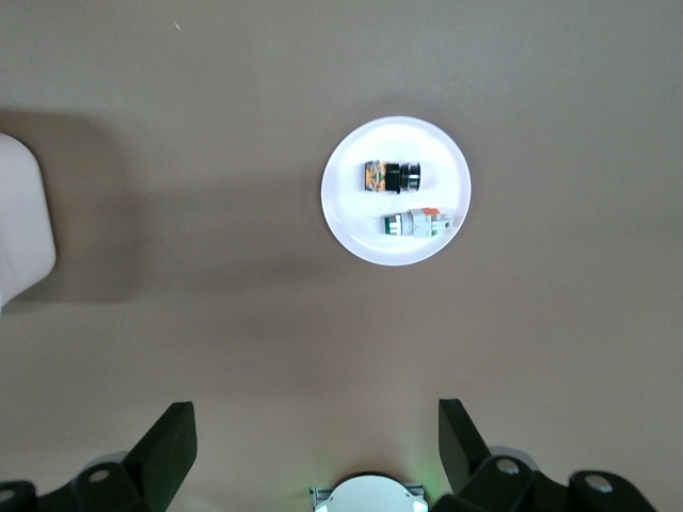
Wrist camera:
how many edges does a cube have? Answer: 12 edges
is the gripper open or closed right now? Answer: it's open
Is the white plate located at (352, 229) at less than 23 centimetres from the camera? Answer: No.
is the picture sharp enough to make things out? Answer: yeah, it's clear enough to make out the objects, with soft shadows on the surface.
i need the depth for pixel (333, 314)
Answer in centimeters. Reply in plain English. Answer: Roughly 58.4 centimetres.
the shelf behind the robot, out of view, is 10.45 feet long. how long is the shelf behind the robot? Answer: 10.45 feet
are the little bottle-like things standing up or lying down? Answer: they're both lying on their sides.
